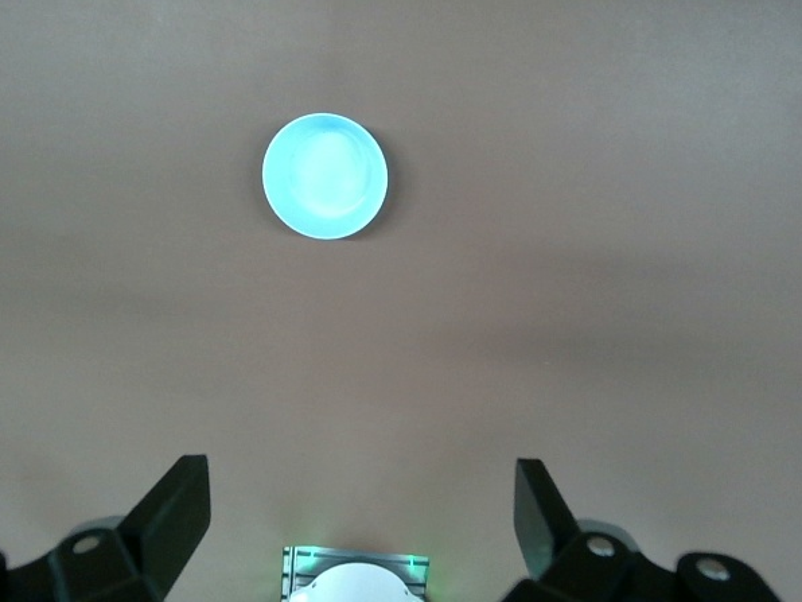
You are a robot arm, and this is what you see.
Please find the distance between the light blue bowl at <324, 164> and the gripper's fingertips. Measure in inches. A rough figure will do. about 16 in
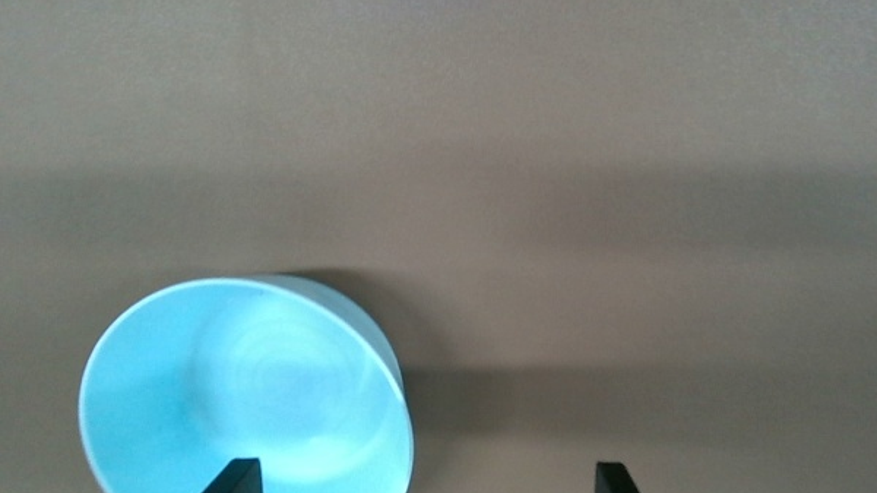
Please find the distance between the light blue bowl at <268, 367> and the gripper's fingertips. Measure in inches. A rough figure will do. about 4 in
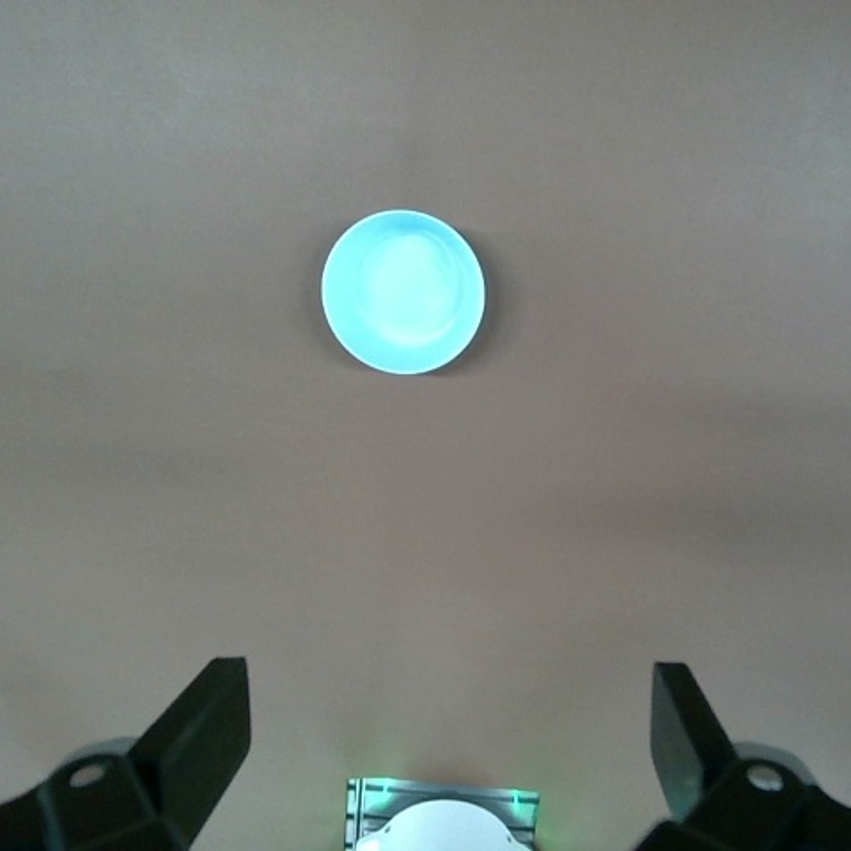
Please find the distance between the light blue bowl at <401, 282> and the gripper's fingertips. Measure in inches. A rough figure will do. about 17 in
